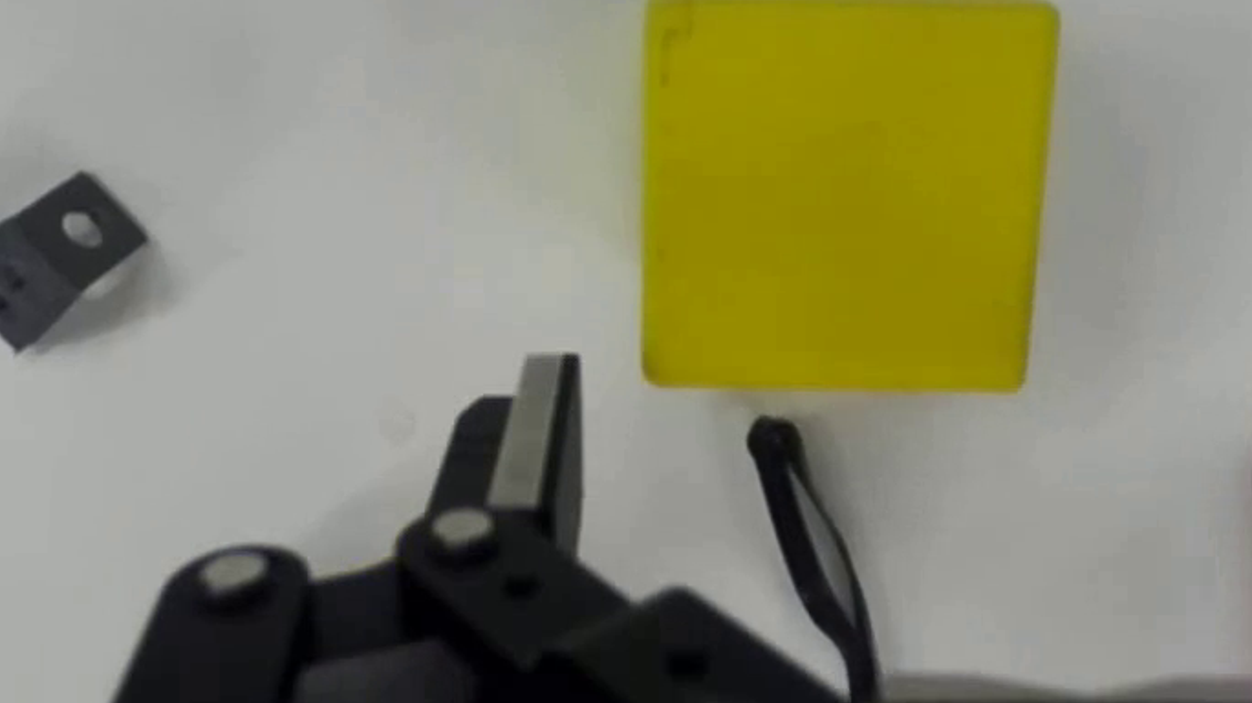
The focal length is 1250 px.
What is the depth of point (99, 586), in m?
0.224
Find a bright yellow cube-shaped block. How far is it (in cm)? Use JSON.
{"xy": [846, 86], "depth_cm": 15.0}
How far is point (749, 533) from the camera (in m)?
0.221
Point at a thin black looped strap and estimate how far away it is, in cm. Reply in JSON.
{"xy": [839, 603], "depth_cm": 22.0}
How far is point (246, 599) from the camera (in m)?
0.105
